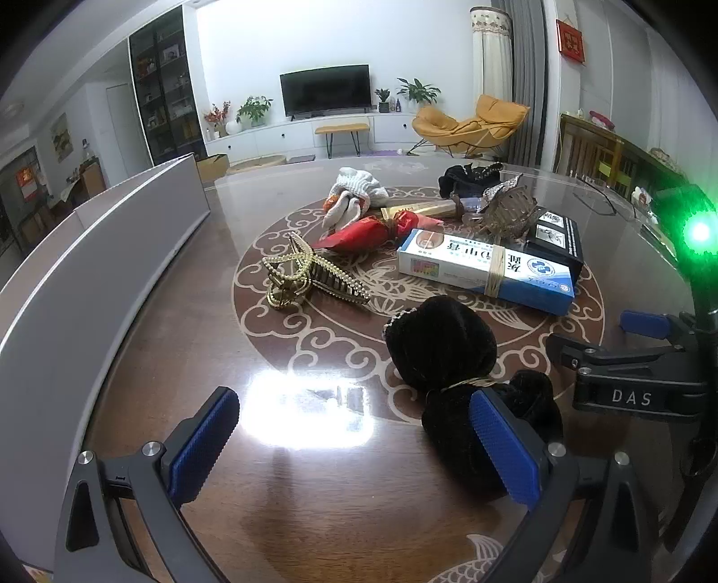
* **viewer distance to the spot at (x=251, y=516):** 98mm
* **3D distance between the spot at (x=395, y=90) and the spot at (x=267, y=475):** 3073mm
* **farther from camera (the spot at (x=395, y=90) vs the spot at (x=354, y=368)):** the spot at (x=395, y=90)
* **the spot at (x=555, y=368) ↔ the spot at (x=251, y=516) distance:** 190mm
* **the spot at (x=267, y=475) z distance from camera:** 113mm
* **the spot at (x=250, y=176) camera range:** 429mm
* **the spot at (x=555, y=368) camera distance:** 138mm
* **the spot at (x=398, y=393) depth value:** 141mm
